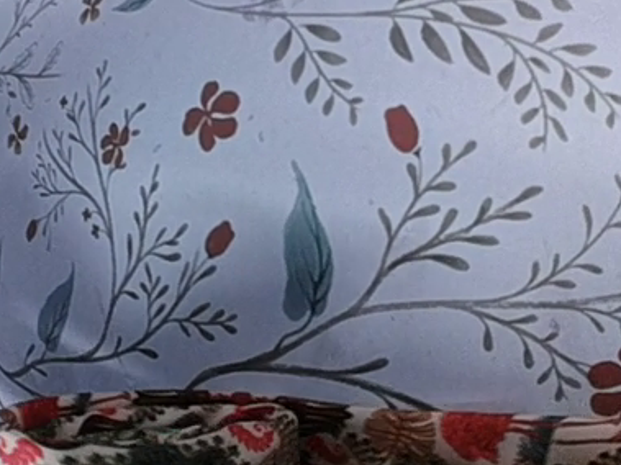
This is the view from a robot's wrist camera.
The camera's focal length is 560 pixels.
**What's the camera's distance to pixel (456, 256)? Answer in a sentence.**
Its depth is about 3.9 in.

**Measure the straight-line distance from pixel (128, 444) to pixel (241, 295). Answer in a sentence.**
I'd say 2.1 in.

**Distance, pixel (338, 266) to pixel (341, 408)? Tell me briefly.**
Looks like 1.1 in.

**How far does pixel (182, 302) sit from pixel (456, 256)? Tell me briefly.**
About 2.7 in, straight-line.

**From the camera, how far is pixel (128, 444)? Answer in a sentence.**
It's roughly 2.9 in from the lens.

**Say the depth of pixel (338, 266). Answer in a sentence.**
That's 4.4 in.

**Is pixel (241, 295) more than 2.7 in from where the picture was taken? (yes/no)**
Yes

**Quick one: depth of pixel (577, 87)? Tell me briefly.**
Depth: 3.4 in.

